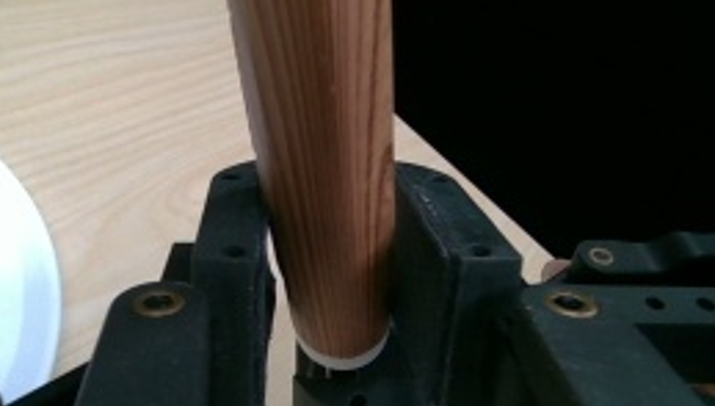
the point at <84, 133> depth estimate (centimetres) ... 27.9
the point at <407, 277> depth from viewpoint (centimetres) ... 9.2
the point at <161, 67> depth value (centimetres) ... 34.5
